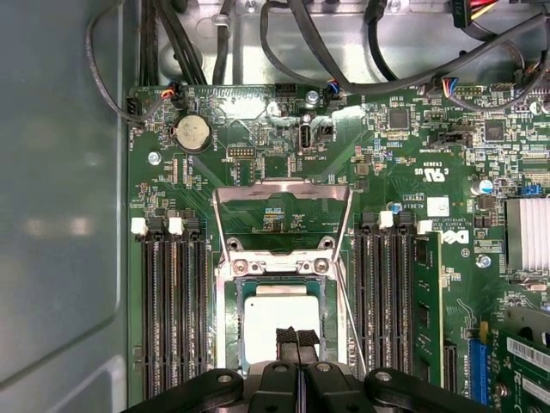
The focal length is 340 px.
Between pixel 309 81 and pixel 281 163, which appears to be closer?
pixel 309 81

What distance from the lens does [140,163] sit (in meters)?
0.202

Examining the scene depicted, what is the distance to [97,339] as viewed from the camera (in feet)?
0.558

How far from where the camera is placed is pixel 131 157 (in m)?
0.202

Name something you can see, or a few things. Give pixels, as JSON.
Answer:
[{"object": "cpu cover", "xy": [284, 189]}]

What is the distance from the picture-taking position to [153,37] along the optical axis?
0.718 ft

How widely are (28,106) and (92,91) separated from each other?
0.163ft

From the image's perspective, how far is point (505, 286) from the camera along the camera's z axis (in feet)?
0.658

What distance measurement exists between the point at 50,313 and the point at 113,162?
0.288 ft

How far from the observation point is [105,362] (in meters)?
0.179

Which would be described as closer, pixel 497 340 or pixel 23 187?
pixel 23 187

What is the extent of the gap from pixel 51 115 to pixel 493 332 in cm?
23.7

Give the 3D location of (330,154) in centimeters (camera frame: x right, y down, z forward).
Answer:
(3.3, -3.4, 20.3)

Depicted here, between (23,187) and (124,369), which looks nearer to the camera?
(23,187)

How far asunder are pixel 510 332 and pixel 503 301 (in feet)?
0.113

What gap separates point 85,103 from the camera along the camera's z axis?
0.527 feet

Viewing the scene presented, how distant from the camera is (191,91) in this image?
20.4 centimetres

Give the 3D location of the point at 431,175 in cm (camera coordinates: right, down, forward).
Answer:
(9.4, -2.1, 20.3)
